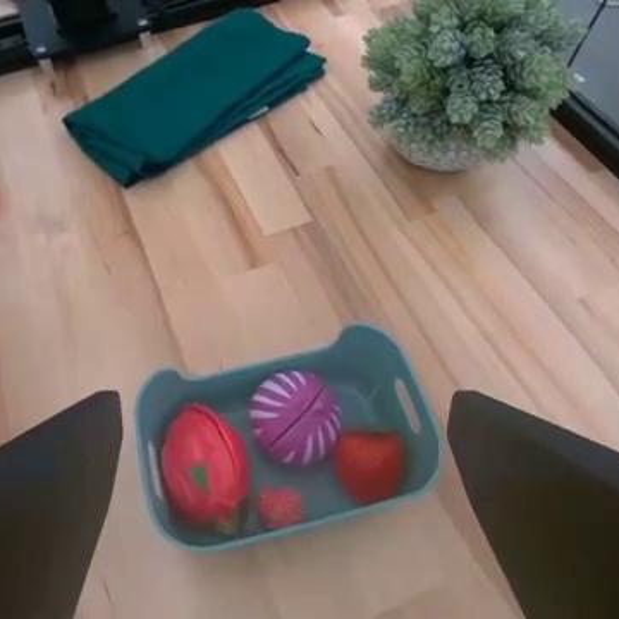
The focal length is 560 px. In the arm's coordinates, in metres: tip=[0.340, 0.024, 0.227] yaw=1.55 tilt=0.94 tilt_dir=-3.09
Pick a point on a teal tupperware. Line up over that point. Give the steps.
Teal tupperware: at (404, 410)
Spot straight below the gripper: (304, 578)
Error right in the image ≈ 0.062 m
Error up in the image ≈ 0.082 m
Image right, in the arm's axes = (cos(yaw), sin(yaw)) = (cos(1.55), sin(1.55)) = (0.021, 1.000)
Image up, in the arm's axes = (-sin(yaw), cos(yaw)) = (-1.000, 0.021)
Move = error right × image right + error up × image up = 0.062 × (0.021, 1.000) + 0.082 × (-1.000, 0.021) = (-0.081, 0.064) m
New position = tip + move = (0.340, 0.024) + (-0.081, 0.064) = (0.259, 0.088) m
Length of the move = √((-0.081)² + 0.064²) = 0.103 m
Lined up before moving (within 0.02 m)? 0.103 ≥ 0.02, so no
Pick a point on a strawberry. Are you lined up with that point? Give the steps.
Strawberry: at (372, 463)
Spot straight below the gripper: (304, 578)
Error right in the image ≈ 0.041 m
Error up in the image ≈ 0.054 m
Image right, in the arm's axes = (cos(yaw), sin(yaw)) = (cos(1.55), sin(1.55)) = (0.021, 1.000)
Image up, in the arm's axes = (-sin(yaw), cos(yaw)) = (-1.000, 0.021)
Move = error right × image right + error up × image up = 0.041 × (0.021, 1.000) + 0.054 × (-1.000, 0.021) = (-0.053, 0.042) m
New position = tip + move = (0.340, 0.024) + (-0.053, 0.042) = (0.287, 0.066) m
Length of the move = √((-0.053)² + 0.042²) = 0.068 m
Lined up (within 0.02 m)? 0.068 ≥ 0.02, so no
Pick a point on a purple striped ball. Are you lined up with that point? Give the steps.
Purple striped ball: at (294, 415)
Spot straight below the gripper: (304, 578)
Error right in the image ≈ -0.001 m
Error up in the image ≈ 0.079 m
Image right, in the arm's axes = (cos(yaw), sin(yaw)) = (cos(1.55), sin(1.55)) = (0.021, 1.000)
Image up, in the arm's axes = (-sin(yaw), cos(yaw)) = (-1.000, 0.021)
Move = error right × image right + error up × image up = -0.001 × (0.021, 1.000) + 0.079 × (-1.000, 0.021) = (-0.079, 0.001) m
New position = tip + move = (0.340, 0.024) + (-0.079, 0.001) = (0.261, 0.025) m
Length of the move = √((-0.079)² + 0.001²) = 0.079 m
Lined up (within 0.02 m)? 0.079 ≥ 0.02, so no
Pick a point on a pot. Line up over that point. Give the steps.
Pot: at (439, 157)
Spot straight below the gripper: (304, 578)
Error right in the image ≈ 0.122 m
Error up in the image ≈ 0.294 m
Image right, in the arm's axes = (cos(yaw), sin(yaw)) = (cos(1.55), sin(1.55)) = (0.021, 1.000)
Image up, in the arm's axes = (-sin(yaw), cos(yaw)) = (-1.000, 0.021)
Move = error right × image right + error up × image up = 0.122 × (0.021, 1.000) + 0.294 × (-1.000, 0.021) = (-0.291, 0.128) m
New position = tip + move = (0.340, 0.024) + (-0.291, 0.128) = (0.049, 0.152) m
Length of the move = √((-0.291)² + 0.128²) = 0.318 m
Lined up before moving (within 0.02 m)? 0.318 ≥ 0.02, so no
